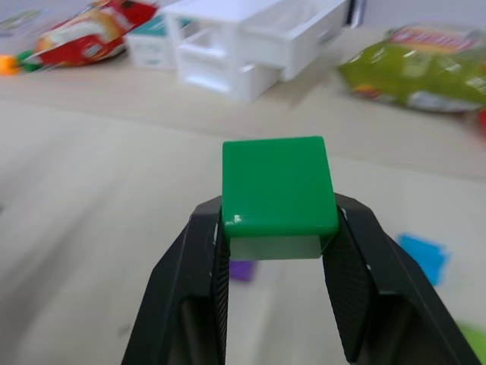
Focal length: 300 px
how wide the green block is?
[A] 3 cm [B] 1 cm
[A]
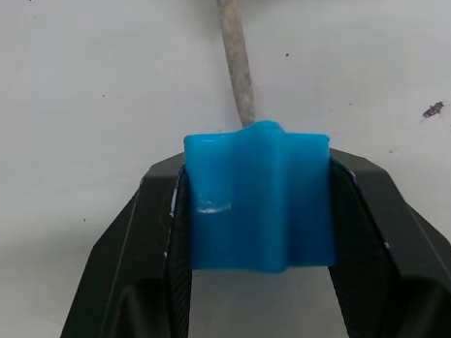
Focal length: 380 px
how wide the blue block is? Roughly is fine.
3 cm
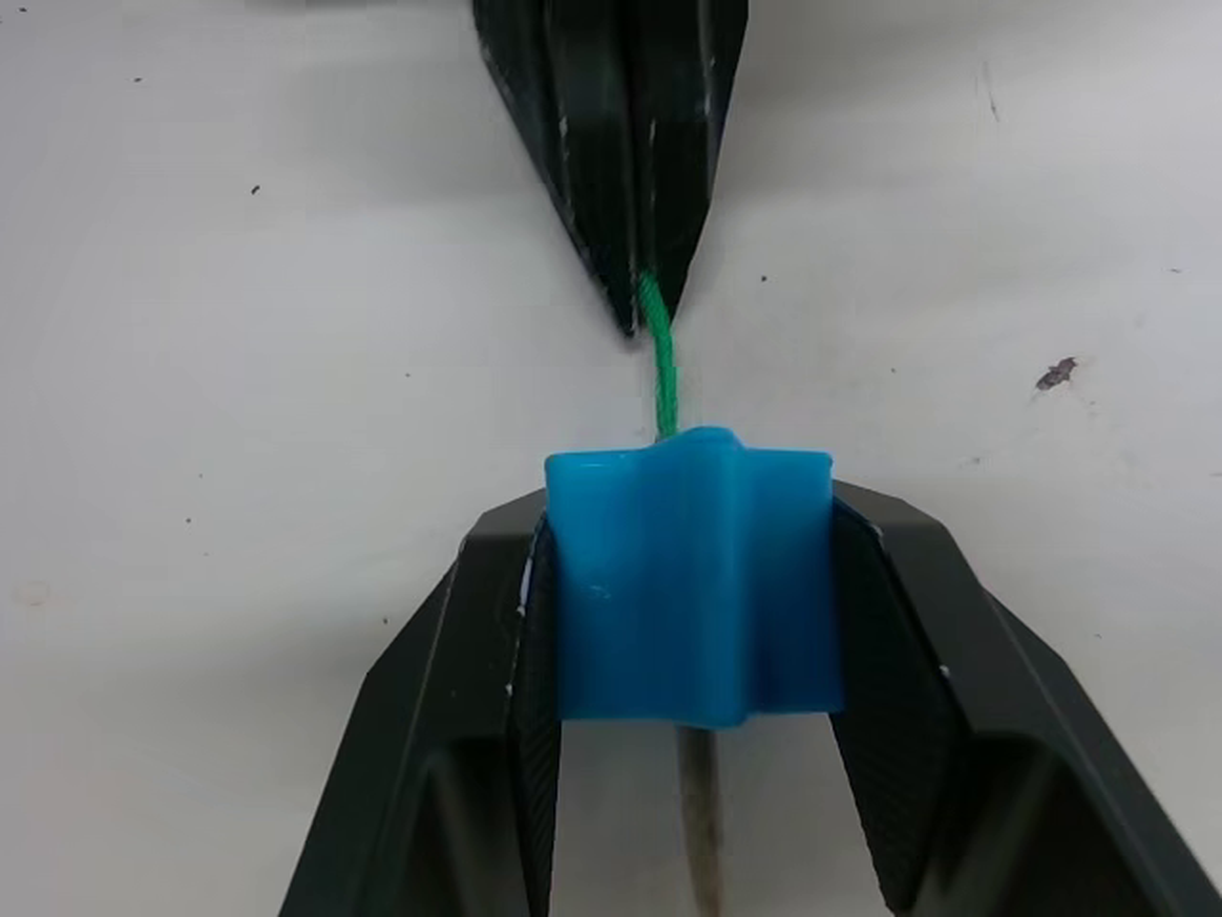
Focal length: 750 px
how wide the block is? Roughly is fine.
3 cm
